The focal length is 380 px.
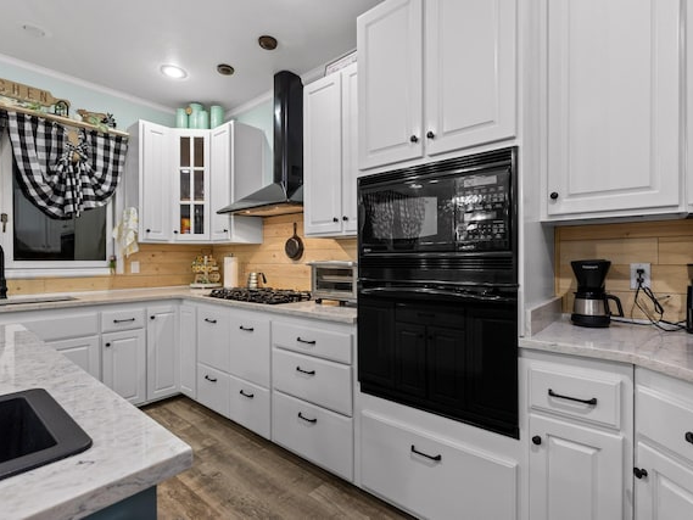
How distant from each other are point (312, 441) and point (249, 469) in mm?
419

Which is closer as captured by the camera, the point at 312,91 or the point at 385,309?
the point at 385,309

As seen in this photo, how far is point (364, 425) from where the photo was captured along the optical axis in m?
1.87

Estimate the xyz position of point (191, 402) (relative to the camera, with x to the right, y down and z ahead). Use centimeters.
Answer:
(-127, 117, 316)

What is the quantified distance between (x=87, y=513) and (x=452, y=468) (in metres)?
1.43

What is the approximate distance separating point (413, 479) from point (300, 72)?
9.42 ft

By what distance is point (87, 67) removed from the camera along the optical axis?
2959 millimetres

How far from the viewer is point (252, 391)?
2480 millimetres

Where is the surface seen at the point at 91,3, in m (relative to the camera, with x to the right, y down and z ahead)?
(-1.47, -1.48, 2.22)

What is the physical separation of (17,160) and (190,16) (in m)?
1.71

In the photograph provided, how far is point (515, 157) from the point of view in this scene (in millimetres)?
1444

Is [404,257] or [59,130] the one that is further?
[59,130]

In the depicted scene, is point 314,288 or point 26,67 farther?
point 26,67

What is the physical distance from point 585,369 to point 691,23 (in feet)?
3.93

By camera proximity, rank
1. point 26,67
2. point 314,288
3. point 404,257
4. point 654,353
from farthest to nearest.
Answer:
point 26,67
point 314,288
point 404,257
point 654,353

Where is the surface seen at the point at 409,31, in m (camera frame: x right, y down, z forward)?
(0.29, -1.04, 1.75)

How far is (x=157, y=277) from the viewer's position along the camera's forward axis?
3.71 meters

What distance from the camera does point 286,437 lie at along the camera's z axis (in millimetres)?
2251

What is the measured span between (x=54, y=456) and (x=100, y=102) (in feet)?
11.8

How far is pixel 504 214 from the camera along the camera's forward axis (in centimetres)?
146

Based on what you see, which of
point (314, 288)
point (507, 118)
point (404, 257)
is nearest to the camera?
point (507, 118)

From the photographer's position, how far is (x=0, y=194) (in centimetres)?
284

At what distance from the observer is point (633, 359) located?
46.2 inches
